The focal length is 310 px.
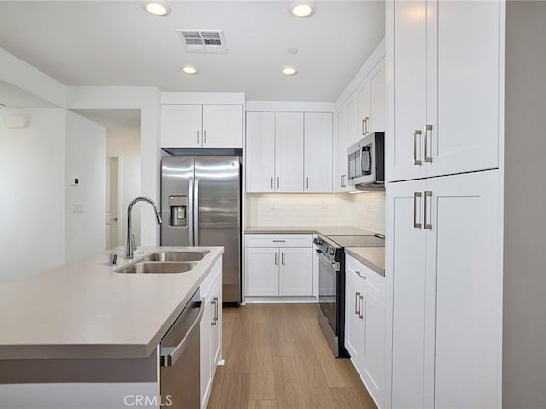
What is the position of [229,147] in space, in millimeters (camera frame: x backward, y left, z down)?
(-3788, 531, -692)

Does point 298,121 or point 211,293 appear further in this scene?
point 298,121

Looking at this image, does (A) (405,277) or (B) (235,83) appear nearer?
(A) (405,277)

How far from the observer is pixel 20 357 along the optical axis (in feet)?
2.55

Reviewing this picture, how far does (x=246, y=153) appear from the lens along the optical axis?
3.98 metres

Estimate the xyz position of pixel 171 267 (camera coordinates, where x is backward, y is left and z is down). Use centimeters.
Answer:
(-192, 63, 39)

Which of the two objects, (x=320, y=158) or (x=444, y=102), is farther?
(x=320, y=158)

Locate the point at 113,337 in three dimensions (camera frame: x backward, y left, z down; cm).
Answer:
(-81, 41, 35)

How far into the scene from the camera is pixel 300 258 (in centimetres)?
377

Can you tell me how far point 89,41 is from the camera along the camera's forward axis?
252 cm

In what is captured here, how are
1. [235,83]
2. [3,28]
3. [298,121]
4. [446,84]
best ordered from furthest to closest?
1. [298,121]
2. [235,83]
3. [3,28]
4. [446,84]

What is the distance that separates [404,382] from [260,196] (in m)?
3.12

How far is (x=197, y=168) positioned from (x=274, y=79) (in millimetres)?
1298

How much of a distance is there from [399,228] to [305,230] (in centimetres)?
233

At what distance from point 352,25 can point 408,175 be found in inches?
56.3

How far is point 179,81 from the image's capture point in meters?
3.36

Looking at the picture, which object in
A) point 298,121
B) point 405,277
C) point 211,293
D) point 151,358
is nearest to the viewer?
point 151,358

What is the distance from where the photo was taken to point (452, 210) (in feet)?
3.55

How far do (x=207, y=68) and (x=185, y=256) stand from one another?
6.11 ft

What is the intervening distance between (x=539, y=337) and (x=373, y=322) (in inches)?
40.6

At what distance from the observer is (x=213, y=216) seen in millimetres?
3619

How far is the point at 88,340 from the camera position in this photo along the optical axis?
79 centimetres

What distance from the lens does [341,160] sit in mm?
3711
